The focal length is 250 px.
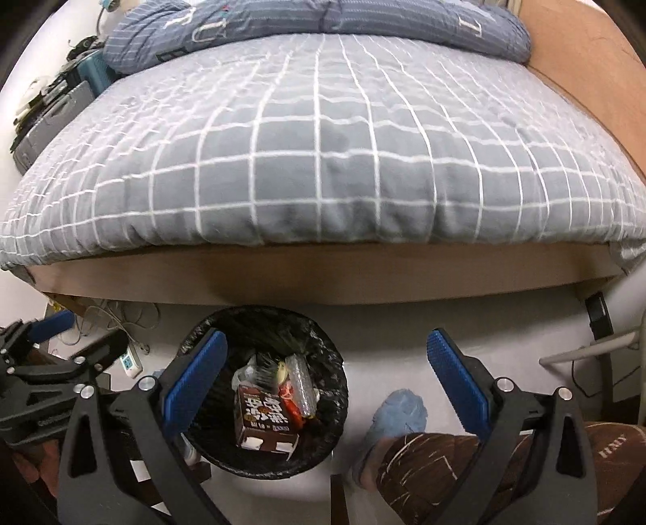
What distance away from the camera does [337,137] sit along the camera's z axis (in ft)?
0.57

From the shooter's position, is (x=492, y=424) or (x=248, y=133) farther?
(x=248, y=133)

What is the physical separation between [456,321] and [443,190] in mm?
557

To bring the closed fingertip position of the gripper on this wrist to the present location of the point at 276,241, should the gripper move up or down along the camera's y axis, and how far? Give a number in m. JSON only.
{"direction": "up", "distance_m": 0.055}

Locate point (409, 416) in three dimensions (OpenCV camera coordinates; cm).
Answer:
(17.9, 34.2, 45.8)

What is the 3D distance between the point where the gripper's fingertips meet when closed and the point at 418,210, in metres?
0.12

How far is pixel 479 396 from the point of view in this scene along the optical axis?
0.06 m

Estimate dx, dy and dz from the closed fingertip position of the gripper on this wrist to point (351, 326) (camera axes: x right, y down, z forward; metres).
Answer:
(0.056, 0.125, 0.492)

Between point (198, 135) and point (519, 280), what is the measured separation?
501 millimetres

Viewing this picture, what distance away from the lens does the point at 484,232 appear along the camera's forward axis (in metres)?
0.19

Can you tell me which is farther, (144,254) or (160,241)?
(144,254)

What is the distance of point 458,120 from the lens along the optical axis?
20.4cm

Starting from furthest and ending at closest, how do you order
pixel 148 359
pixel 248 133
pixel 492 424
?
1. pixel 148 359
2. pixel 248 133
3. pixel 492 424

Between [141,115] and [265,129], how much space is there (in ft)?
0.88

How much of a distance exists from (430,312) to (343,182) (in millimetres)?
562

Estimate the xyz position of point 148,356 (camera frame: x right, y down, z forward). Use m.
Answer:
(-0.541, 0.279, 0.561)

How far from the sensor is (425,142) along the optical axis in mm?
178

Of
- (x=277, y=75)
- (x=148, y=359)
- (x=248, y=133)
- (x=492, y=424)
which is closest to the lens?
(x=492, y=424)

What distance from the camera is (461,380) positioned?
7.6 centimetres

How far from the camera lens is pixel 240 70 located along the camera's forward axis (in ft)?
0.97

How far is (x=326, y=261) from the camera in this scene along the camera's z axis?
264 mm

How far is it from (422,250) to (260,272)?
0.19 m

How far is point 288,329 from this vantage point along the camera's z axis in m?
0.39

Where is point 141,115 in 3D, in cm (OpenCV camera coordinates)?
(-28.5, -22.4, 24.6)

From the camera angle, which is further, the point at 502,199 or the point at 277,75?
the point at 277,75

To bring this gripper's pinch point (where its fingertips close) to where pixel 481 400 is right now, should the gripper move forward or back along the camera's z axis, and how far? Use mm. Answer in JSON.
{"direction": "back", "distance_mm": 69}

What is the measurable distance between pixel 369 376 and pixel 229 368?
0.33 metres
